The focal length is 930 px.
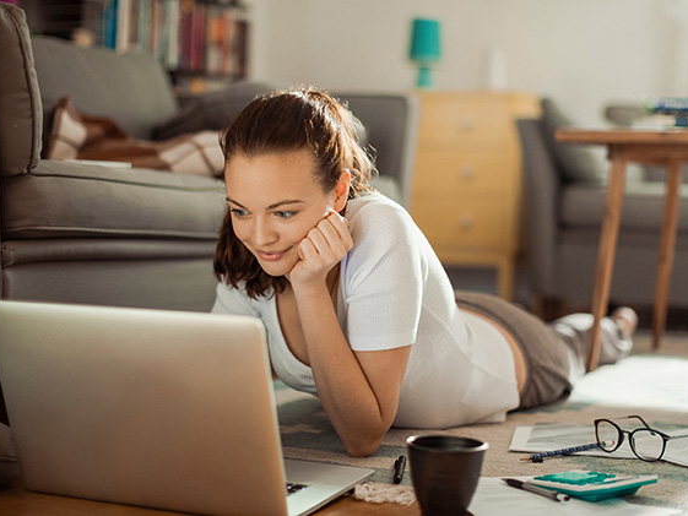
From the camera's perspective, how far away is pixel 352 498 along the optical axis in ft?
3.74

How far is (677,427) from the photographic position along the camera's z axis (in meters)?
1.60

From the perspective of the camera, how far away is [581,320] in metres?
2.29

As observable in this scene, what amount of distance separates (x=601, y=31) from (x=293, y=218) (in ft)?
11.4

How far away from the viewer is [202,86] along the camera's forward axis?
4.29 metres

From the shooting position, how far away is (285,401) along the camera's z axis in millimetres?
1872

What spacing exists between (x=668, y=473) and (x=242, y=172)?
709 millimetres

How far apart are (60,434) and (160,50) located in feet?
10.3

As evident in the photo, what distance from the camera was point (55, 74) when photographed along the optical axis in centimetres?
247

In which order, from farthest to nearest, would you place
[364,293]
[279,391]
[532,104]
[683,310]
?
[532,104] > [683,310] > [279,391] > [364,293]

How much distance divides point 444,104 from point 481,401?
8.95 feet

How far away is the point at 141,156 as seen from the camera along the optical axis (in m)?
2.27

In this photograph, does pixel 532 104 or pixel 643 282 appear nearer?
pixel 643 282

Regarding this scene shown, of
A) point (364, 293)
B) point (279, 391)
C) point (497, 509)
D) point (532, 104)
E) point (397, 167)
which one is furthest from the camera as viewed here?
point (532, 104)

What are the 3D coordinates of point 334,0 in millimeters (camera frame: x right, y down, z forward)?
(-51, -1357, 4891)

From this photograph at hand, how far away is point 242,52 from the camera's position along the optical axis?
4.51 meters

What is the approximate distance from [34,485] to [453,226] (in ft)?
10.1

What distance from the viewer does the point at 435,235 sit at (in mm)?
4114

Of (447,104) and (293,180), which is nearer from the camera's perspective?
(293,180)

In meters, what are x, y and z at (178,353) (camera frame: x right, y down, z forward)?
(-0.17, 0.10, 0.94)

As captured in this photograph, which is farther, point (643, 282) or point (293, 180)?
point (643, 282)

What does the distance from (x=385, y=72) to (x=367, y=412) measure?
146 inches

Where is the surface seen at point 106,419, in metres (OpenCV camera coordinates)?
(-0.26, 0.18, 1.02)
